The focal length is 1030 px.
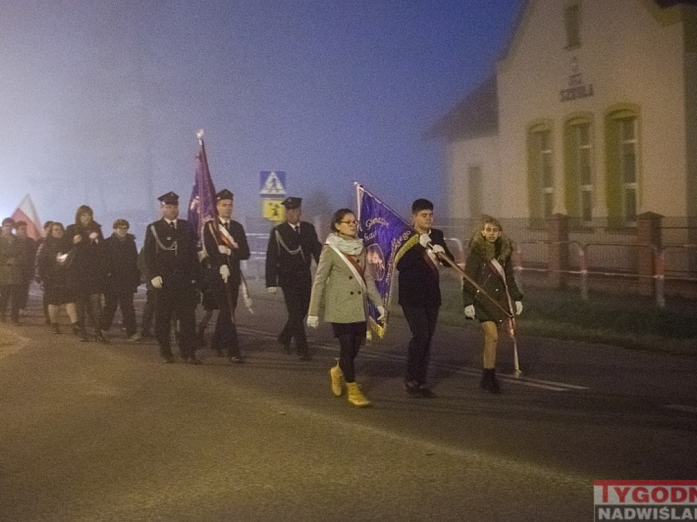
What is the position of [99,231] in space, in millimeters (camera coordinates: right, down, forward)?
(-3393, -404, 14062)

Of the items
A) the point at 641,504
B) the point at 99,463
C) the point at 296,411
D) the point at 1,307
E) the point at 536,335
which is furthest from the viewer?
the point at 1,307

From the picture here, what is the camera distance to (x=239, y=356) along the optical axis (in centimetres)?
1176

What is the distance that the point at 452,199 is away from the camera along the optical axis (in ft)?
104

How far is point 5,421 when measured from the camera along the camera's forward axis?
28.2 ft

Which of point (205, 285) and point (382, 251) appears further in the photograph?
point (205, 285)

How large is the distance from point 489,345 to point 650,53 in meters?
14.4

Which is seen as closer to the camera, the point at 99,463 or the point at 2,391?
the point at 99,463

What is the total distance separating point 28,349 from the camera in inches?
530

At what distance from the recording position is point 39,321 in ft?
59.0

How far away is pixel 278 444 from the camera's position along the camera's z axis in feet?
24.6

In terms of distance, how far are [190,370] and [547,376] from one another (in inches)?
150

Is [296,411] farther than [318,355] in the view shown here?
No

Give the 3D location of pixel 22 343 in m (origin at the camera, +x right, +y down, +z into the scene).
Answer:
(-4.51, 1.14, 14.27)

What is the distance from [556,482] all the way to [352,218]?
341 centimetres

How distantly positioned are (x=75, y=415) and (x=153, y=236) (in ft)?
9.97

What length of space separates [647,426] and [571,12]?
18314 mm

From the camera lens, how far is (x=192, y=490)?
6.29 m

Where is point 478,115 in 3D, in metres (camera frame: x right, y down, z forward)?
(3.88, -4.35, 30.88)

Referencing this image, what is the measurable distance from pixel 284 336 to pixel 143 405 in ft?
11.2

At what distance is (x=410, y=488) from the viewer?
243 inches

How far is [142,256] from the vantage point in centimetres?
1343

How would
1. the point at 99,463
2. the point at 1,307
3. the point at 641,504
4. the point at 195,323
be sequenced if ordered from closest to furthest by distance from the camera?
the point at 641,504 < the point at 99,463 < the point at 195,323 < the point at 1,307
